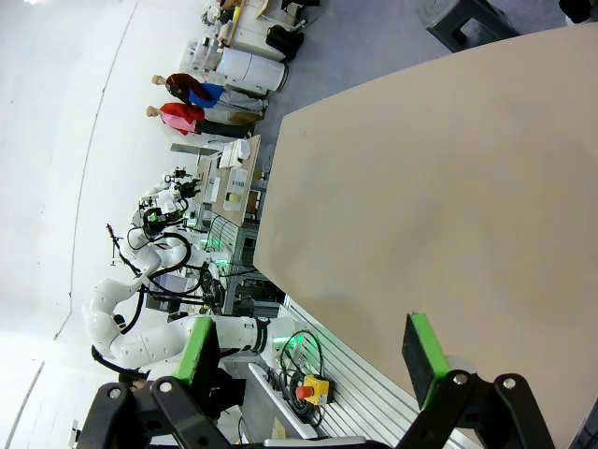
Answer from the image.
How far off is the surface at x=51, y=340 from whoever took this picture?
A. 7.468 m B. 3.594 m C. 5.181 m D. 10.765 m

B

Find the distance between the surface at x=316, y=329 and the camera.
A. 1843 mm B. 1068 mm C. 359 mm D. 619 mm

B

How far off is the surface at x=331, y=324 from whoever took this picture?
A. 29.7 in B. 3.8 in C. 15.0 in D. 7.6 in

A

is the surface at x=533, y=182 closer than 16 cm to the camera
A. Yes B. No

B

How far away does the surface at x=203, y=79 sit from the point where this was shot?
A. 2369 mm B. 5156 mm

B

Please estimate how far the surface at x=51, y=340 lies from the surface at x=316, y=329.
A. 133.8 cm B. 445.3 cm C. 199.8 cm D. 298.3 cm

B

